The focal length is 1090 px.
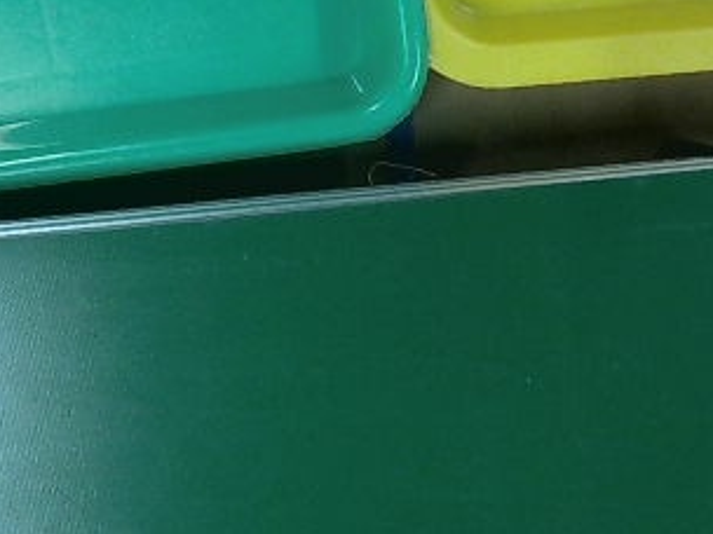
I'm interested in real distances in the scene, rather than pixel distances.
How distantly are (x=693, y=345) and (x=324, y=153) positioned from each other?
143 mm

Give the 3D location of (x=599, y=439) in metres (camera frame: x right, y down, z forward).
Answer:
(0.077, 0.055, 0.345)

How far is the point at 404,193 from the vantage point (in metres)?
0.327

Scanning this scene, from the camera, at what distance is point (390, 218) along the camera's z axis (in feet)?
1.072

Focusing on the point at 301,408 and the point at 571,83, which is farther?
the point at 571,83

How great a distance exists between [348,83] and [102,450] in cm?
14.4

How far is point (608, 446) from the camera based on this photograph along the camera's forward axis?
0.345m

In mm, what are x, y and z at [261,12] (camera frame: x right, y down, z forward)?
(-32, -87, 372)

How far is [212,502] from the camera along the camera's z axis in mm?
343

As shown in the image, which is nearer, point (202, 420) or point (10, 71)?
point (202, 420)

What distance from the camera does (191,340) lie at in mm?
332

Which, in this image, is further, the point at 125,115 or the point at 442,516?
the point at 125,115

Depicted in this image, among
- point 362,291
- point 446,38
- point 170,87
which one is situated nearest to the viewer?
point 362,291

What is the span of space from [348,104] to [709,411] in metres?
0.153

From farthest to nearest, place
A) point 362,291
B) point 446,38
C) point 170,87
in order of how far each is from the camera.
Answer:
point 170,87, point 446,38, point 362,291

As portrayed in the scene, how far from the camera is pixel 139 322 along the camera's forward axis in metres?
0.330

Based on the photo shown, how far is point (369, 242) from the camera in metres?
0.328

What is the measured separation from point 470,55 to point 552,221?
6.5cm

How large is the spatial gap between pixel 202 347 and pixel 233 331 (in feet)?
0.035

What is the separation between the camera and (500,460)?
345 millimetres

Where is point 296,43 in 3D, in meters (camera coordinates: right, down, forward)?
(-0.020, -0.077, 0.375)

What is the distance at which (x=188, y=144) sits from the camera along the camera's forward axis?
35.7 cm
